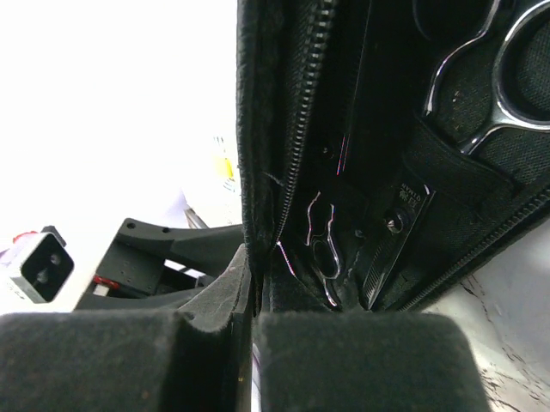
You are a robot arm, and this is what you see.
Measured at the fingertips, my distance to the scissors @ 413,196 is 67 mm.
